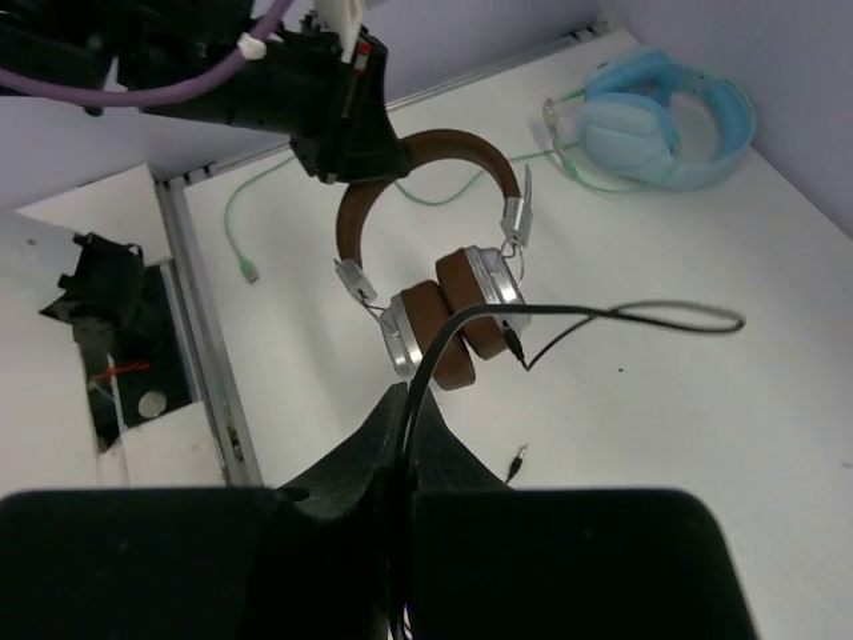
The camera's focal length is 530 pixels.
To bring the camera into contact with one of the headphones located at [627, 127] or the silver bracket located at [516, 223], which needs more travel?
the headphones

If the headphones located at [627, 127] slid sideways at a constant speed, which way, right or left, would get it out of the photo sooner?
right

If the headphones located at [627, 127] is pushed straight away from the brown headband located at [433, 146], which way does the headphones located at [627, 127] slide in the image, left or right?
right

